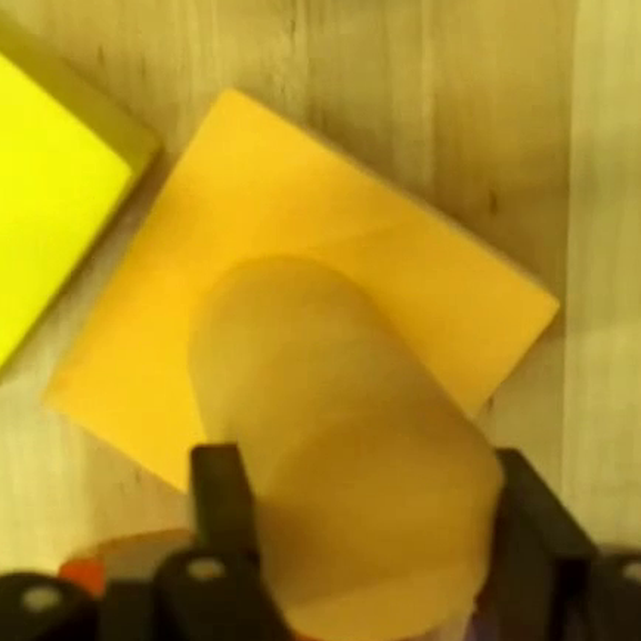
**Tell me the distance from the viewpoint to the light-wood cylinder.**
14.5 cm

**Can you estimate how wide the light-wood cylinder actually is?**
3.1 cm

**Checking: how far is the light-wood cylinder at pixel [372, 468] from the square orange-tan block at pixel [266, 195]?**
7.8 cm

